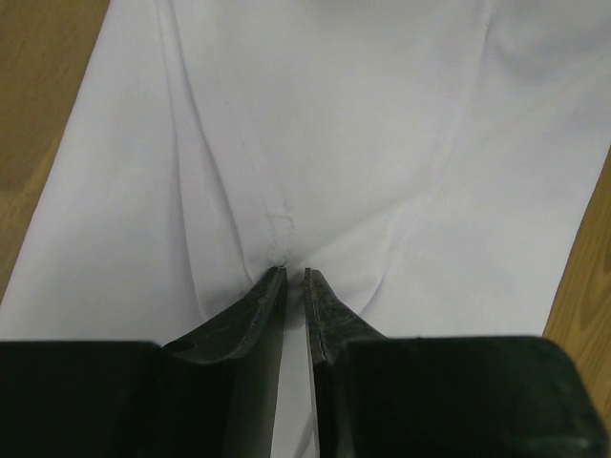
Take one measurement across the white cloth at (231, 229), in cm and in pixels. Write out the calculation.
Real span: about 25.0 cm
Endpoints: (30, 229), (576, 229)
Apparent span = 576 - 30 = 546 px
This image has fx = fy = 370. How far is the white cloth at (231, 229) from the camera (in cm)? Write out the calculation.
Distance from the camera = focal length * real span / apparent span = 370 * 25.0 / 546 = 16.9 cm
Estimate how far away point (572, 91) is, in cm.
19.0
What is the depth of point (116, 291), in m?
0.134
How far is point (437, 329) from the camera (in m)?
0.179
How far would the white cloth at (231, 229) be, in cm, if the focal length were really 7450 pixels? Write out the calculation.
Distance from the camera = focal length * real span / apparent span = 7450 * 25.0 / 546 = 341.1 cm
